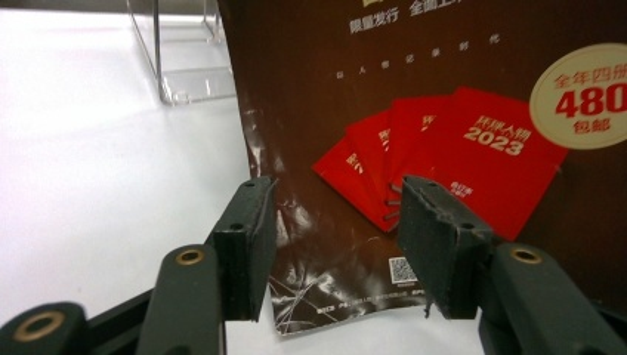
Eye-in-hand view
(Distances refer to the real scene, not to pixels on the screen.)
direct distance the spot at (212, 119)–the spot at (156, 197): 4 inches
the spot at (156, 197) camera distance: 9 inches
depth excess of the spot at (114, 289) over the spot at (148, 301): 4 inches
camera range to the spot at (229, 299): 3 inches
